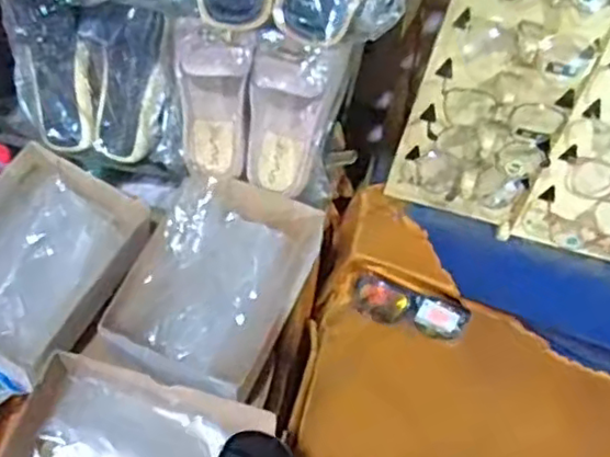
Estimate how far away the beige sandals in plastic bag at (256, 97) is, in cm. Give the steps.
Edges: (173, 49), (361, 49)
Real size ≈ 20.5 cm
Apparent size = 361 - 173 = 188 px
Focal length ≈ 690 px
Depth = focal length · real size / apparent size = 690 · 20.5 / 188 = 75.2 cm
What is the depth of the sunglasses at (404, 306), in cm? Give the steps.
Edges: (353, 289), (465, 326)
Real size ≈ 14.6 cm
Apparent size = √((465 - 353)² + (326 - 289)²) = 118 px
Depth = focal length · real size / apparent size = 690 · 14.6 / 118 = 85.4 cm
